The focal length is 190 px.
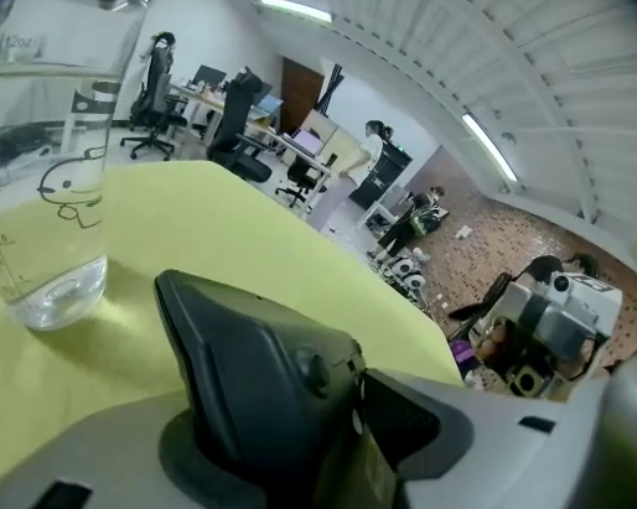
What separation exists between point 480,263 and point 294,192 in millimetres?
3166

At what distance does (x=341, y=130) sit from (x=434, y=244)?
395.8cm

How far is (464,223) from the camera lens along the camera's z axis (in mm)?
3264

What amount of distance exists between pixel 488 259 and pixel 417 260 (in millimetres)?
1495

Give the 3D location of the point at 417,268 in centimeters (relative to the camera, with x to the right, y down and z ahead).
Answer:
(194.1, 24.1, 343.6)

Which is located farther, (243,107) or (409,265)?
(409,265)

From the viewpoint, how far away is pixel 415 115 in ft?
9.12

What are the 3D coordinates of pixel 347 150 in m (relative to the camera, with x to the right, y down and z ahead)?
(0.830, -3.014, 5.081)

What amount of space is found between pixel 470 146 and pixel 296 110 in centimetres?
516.4

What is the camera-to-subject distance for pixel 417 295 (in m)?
3.30

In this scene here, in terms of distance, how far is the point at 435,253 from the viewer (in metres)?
3.55

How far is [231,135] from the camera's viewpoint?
1.34m

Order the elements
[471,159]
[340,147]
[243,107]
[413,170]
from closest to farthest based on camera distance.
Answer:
1. [243,107]
2. [471,159]
3. [340,147]
4. [413,170]

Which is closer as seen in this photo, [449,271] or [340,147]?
[449,271]

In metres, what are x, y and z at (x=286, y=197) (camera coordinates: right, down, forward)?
(-0.500, -0.916, 2.935)

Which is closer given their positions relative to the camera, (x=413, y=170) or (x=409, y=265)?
(x=409, y=265)

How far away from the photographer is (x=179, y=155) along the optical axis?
2.06m

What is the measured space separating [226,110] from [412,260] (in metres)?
3.56

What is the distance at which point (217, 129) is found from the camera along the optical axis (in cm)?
304.6

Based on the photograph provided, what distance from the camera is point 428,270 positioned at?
3449 millimetres

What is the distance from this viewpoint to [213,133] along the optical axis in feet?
9.96

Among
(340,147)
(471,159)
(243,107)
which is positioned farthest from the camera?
(340,147)

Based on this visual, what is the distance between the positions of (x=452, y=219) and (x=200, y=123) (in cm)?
591.1
